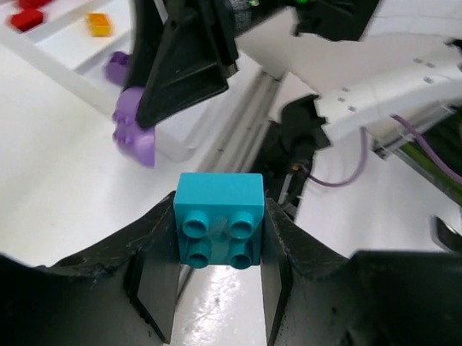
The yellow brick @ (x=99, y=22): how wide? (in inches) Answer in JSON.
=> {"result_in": 1.4}
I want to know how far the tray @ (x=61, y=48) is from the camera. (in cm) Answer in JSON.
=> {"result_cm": 51.2}
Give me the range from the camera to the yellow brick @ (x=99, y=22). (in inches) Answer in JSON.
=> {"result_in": 21.6}
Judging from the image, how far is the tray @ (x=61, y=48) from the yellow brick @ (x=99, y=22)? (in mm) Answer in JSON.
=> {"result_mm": 80}
